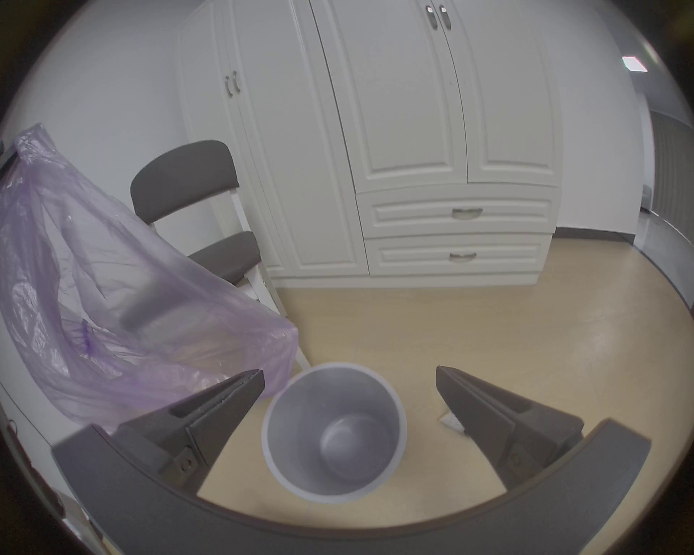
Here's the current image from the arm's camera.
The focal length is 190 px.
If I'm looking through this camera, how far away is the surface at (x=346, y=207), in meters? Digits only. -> 0.70
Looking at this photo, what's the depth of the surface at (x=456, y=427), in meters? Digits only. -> 0.33
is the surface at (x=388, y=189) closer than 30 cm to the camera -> no
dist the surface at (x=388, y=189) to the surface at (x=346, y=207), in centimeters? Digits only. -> 18
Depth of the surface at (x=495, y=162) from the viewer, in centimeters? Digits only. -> 46
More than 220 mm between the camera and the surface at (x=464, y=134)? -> yes
